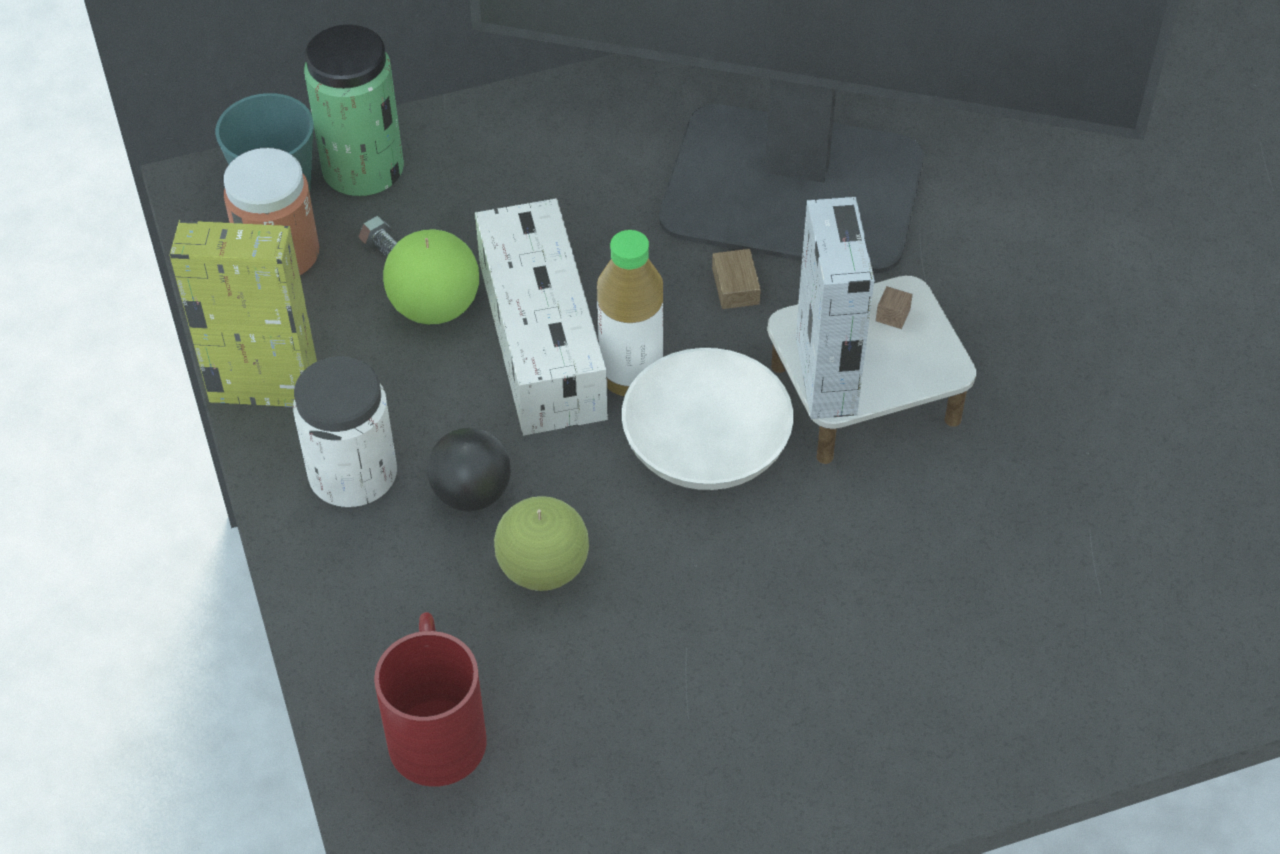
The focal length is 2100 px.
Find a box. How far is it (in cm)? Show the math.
Pixel: (244, 309)
Opposite edges: (188, 323), (304, 300)
Apparent size = √((304 − 188)² + (323 − 300)²) = 118 px
Actual size ≈ 9.5 cm
Distance = focal length × actual size ÷ apparent size = 2100 × 9.5 ÷ 118 = 169.1 cm
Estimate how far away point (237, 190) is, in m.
1.77
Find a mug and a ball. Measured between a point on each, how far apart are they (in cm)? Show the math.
Mug: at (428, 689), depth ≈ 157.1 cm
Ball: at (468, 469), depth ≈ 164.7 cm
Gap across the image ≈ 16.5 cm
Depth gap = 164.7 − 157.1 = 7.6 cm
Distance = √(gap across the image² + depth gap²) = √(16.5² + 7.6²) = 18.2 cm
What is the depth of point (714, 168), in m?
1.91
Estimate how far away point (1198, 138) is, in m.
1.95
